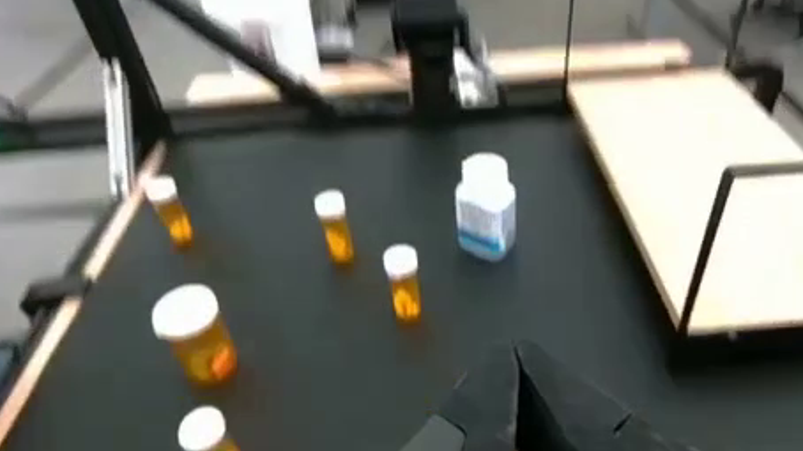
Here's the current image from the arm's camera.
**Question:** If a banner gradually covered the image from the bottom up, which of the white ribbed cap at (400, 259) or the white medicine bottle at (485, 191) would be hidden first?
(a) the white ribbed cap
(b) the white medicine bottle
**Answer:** (a) the white ribbed cap

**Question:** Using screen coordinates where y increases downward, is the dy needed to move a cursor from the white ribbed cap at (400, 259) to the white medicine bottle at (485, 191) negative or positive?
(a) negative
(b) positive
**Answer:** (a) negative

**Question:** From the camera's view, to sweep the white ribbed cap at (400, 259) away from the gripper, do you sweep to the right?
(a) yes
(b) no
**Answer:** (b) no

